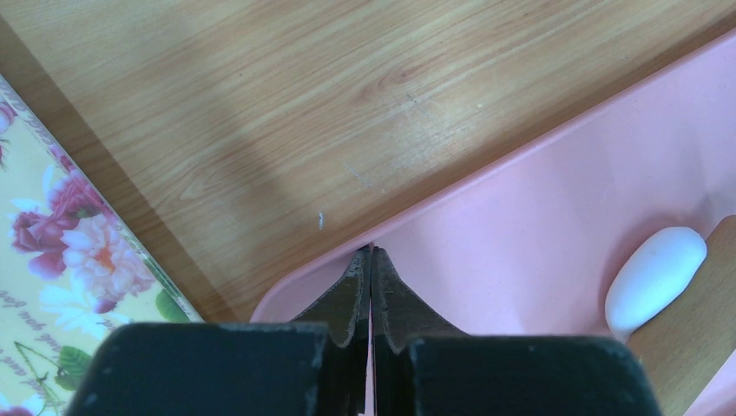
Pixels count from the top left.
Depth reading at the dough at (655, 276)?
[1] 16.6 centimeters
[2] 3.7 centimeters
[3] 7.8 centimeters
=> [1]
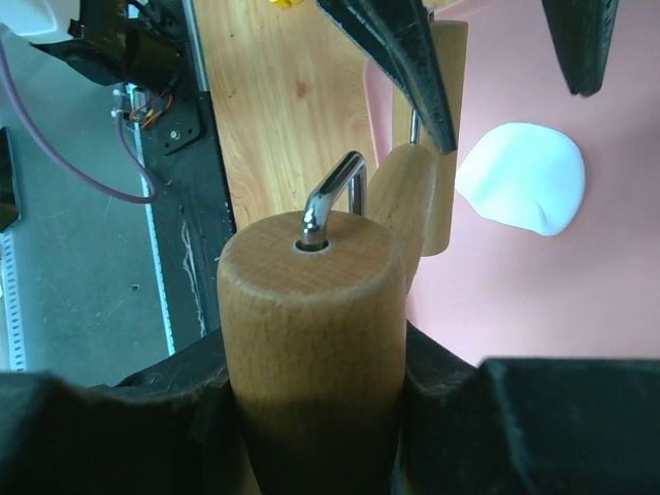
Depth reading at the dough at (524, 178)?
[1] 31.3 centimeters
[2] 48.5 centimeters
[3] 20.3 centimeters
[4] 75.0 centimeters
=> [1]
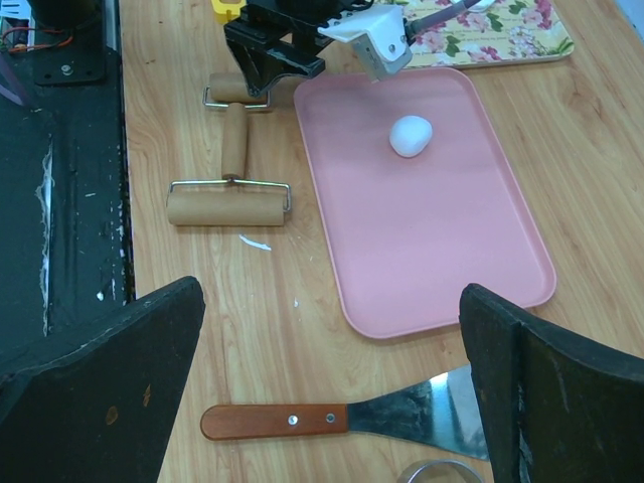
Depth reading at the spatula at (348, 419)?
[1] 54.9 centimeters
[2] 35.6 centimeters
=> [2]
